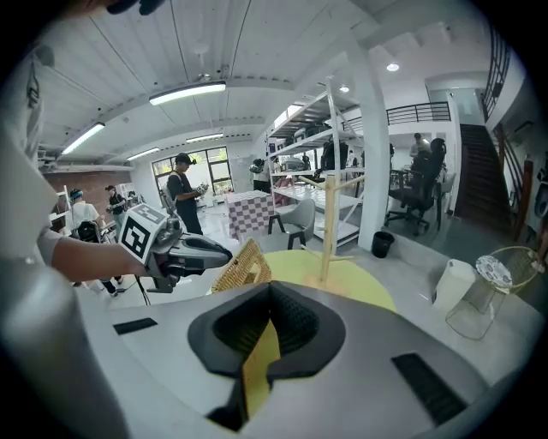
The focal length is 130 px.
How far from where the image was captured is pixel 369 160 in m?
1.197

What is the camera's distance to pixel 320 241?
1.928 metres

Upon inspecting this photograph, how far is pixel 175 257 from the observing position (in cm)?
17.4

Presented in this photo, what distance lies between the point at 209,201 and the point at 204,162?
155.1 cm

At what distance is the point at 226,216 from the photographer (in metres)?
3.673

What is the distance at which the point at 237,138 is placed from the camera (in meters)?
4.560

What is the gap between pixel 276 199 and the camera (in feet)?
12.337

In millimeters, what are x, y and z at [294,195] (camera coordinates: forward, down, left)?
(2204, -373, -354)

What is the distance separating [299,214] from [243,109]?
335.2 cm

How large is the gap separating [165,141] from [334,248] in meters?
5.620

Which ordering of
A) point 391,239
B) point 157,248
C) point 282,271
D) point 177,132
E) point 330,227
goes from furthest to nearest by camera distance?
point 177,132
point 391,239
point 282,271
point 330,227
point 157,248

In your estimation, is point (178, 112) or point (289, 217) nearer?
point (289, 217)

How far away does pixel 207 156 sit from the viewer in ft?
14.541

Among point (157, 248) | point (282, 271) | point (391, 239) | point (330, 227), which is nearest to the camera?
point (157, 248)

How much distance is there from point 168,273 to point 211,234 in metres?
2.723

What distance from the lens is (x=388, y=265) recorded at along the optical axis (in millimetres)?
1186

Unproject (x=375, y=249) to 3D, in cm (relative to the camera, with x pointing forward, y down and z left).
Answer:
(135.1, 41.8, -127.5)

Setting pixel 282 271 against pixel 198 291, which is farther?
pixel 198 291

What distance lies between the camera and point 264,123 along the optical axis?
139.65 inches

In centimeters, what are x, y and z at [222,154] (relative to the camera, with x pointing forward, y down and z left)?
(460.2, -242.4, 201.6)

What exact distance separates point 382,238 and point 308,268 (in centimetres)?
154.5

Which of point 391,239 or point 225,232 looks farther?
point 225,232

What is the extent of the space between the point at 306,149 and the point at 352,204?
1.330 m
